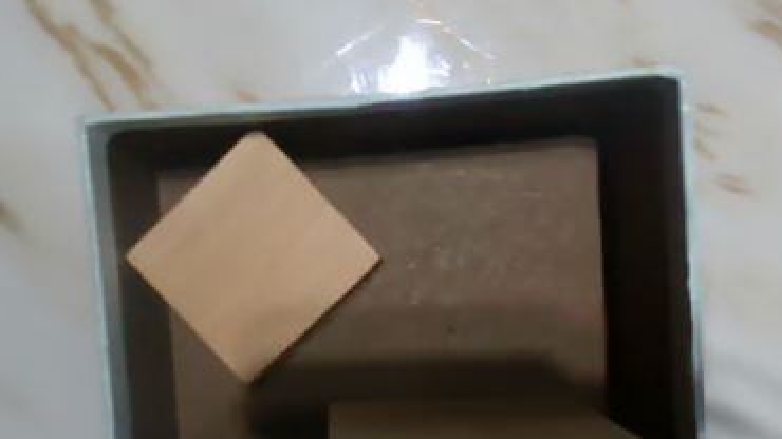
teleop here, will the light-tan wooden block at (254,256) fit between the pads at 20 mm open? No.
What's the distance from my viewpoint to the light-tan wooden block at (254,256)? 252 mm.
